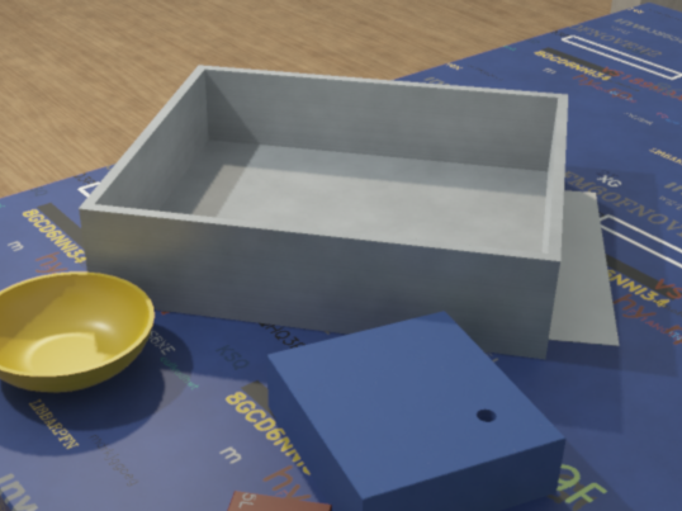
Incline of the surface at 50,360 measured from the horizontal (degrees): 0
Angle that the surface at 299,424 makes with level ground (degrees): 90
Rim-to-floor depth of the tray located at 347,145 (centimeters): 7
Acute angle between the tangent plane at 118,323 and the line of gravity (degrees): 51
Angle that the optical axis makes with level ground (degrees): 31
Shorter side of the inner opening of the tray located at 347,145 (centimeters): 28
